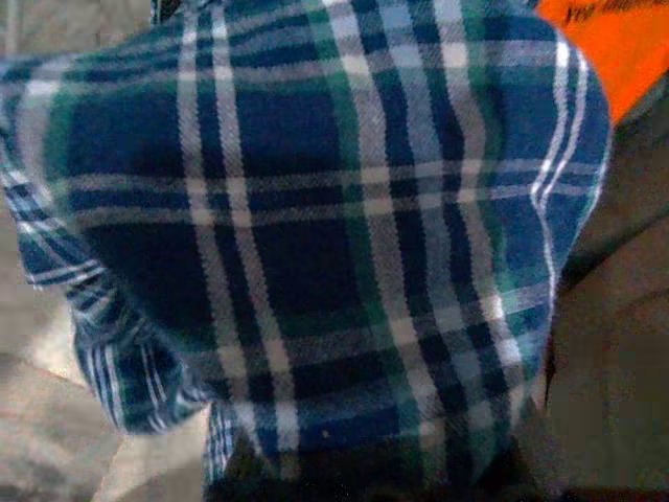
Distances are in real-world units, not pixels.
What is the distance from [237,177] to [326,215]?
0.046ft

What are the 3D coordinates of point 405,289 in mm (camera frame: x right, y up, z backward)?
(10, -6, -63)

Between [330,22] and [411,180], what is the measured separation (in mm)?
27

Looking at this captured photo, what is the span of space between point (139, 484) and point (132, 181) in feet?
2.139

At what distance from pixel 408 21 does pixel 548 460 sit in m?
0.069

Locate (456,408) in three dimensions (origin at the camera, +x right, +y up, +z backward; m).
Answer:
(0.017, -0.024, -0.061)

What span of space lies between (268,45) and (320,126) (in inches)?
0.64

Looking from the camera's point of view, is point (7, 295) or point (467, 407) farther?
point (7, 295)

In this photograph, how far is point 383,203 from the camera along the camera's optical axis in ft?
0.205

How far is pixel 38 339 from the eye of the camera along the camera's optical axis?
0.618 m

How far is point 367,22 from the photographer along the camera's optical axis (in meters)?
0.064

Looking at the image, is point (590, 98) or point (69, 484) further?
point (69, 484)

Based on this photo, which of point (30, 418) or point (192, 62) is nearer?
point (192, 62)

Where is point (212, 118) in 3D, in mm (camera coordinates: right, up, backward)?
(-18, 18, -61)

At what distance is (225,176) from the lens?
6.1cm

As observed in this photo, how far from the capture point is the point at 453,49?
0.063 metres

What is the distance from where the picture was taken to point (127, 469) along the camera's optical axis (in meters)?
0.574

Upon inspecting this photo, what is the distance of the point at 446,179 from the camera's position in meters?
0.064

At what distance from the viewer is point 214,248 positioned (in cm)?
6.1

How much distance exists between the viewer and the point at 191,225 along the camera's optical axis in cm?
6.1
